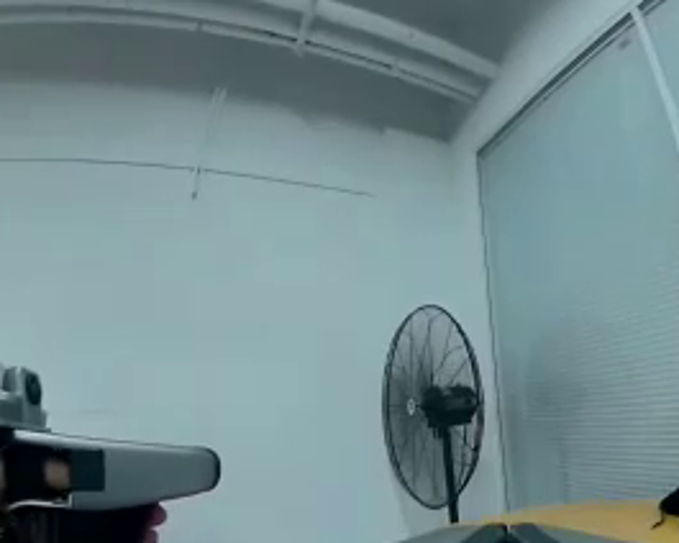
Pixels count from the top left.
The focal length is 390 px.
How far does the point at <365, 498> sit from the point at <539, 316>? Give it in meters. Just the number.
1.04
How much distance separates the camera from the point at <349, 29>? Give it in meters. Just the number.
1.77
The point at <367, 316>: how much farther than the point at <539, 316>? Give it in meters. Just the number.
0.43
Is the point at <577, 464> farther from the camera than the point at <365, 498>, or is it the other way around?
point at <365, 498>
